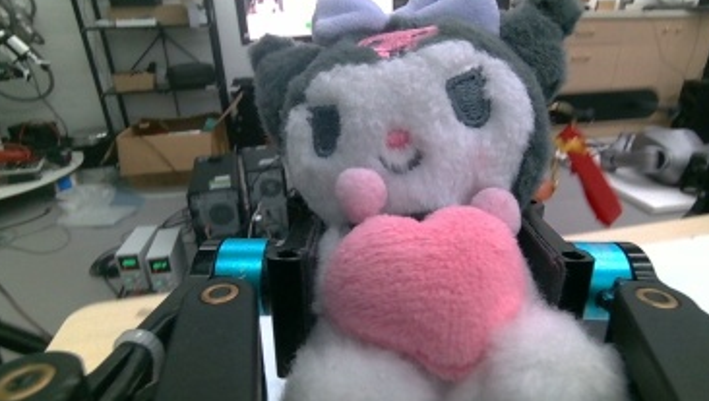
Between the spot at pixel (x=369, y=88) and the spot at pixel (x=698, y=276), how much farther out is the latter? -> Approximately 34.2 cm.
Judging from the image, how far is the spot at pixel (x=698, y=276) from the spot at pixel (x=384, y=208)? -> Approximately 49.1 cm.
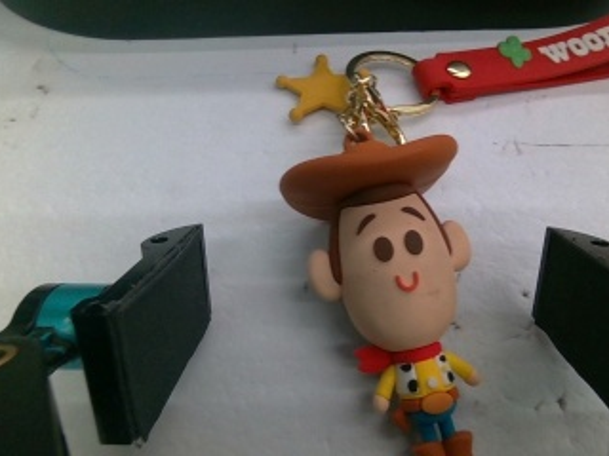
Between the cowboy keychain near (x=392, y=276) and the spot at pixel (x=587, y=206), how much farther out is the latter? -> Approximately 3.0 cm.
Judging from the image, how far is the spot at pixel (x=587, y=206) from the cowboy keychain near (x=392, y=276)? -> Approximately 7.0 cm.
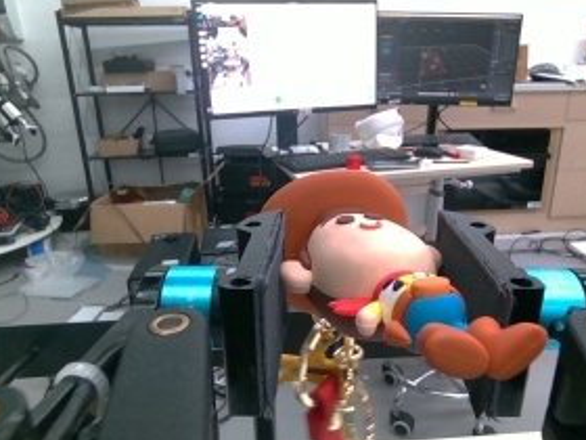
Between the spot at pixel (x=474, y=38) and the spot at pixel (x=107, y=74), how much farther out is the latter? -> Approximately 112.4 cm.
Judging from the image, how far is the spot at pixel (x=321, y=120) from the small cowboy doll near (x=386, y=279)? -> Approximately 244.1 cm.
